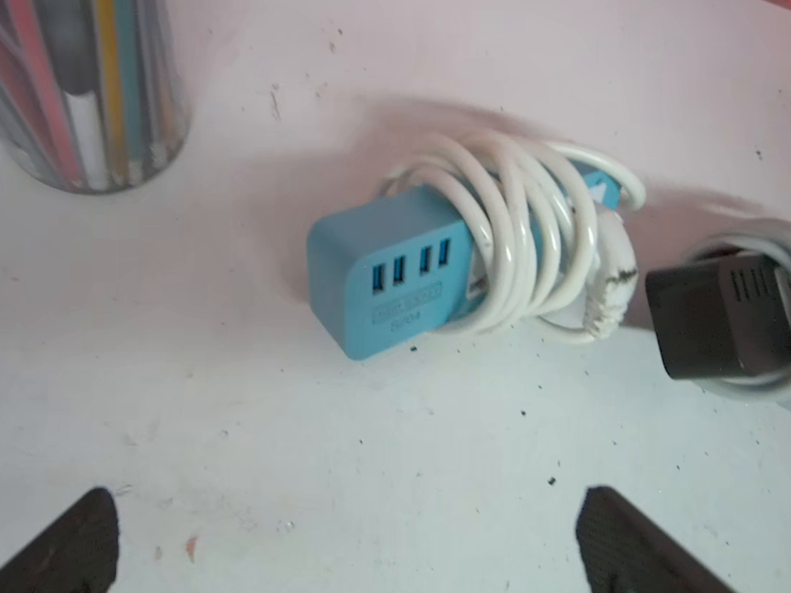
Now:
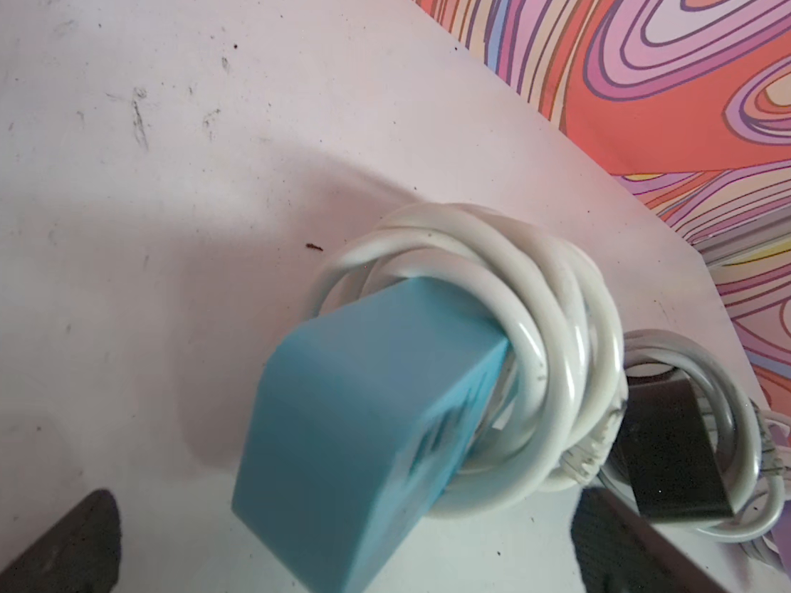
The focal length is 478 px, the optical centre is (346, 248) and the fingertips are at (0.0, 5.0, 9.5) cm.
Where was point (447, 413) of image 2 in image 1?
[399, 259]
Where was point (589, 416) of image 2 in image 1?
[571, 281]
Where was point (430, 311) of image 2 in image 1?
[415, 204]
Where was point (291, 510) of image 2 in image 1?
[323, 308]
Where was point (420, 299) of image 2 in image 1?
[411, 195]
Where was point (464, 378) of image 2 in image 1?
[413, 239]
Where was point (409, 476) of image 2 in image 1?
[375, 292]
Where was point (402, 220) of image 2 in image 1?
[417, 148]
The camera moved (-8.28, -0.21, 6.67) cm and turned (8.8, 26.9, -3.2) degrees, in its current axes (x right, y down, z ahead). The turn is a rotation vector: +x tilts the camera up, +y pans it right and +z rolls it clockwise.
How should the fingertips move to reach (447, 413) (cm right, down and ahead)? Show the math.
Same point in image 1: (399, 259)
Lens distortion: small
Corrected for the turn = (399, 259) rotated by (-8.8, -26.9, 3.2) degrees = (162, 334)
Disparity in x = 162 - 447 = -285 px
Pixels from centre = 162 - 346 = -184 px
Depth = (focal length × move right - pixels from centre × move ahead) / disparity = (478 × (-8.28) - (-184) × 6.67) / (-285) = (-3957.84 - (-1227.28)) / (-285) = -2730.56 / (-285) = 9.6 cm
Right of the camera ≈ 2.0 cm
Down from the camera ≈ 3.1 cm
From the fingertips = (right, down, depth) - fingertips = (2.0, 3.1, 9.6) - (0.0, 5.0, 9.5) = (2.0, -1.9, 0.1) cm
Is that point where the fingertips would close? maybe
